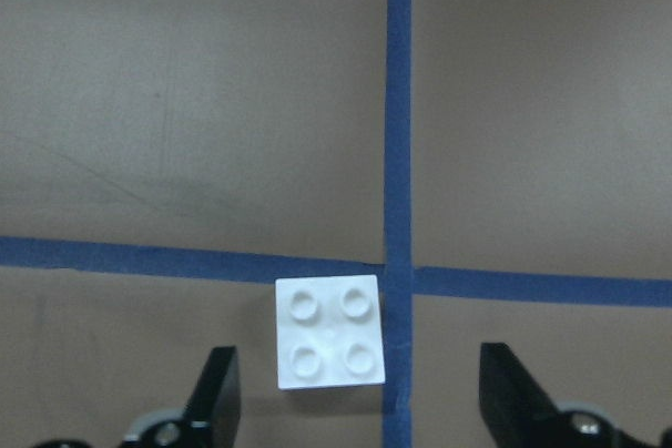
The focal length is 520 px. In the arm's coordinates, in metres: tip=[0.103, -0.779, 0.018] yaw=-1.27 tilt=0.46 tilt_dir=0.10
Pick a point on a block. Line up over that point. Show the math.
Block: at (328, 317)
Where the gripper would land: (357, 367)
Offset right in the image ≈ -0.009 m
Offset up in the image ≈ 0.014 m
Image right, in the arm's axes = (cos(yaw), sin(yaw)) = (cos(-1.27), sin(-1.27)) = (0.296, -0.955)
Image up, in the arm's axes = (-sin(yaw), cos(yaw)) = (0.955, 0.296)
Move = offset right * image right + offset up * image up = -0.009 * (0.296, -0.955) + 0.014 * (0.955, 0.296) = (0.011, 0.013) m
Goal = tip + move = (0.103, -0.779) + (0.011, 0.013) = (0.114, -0.766) m
Length of the move = sqrt(0.011^2 + 0.013^2) = 0.017 m
Lined up before the move (within 0.02 m)? 0.017 < 0.02, so yes
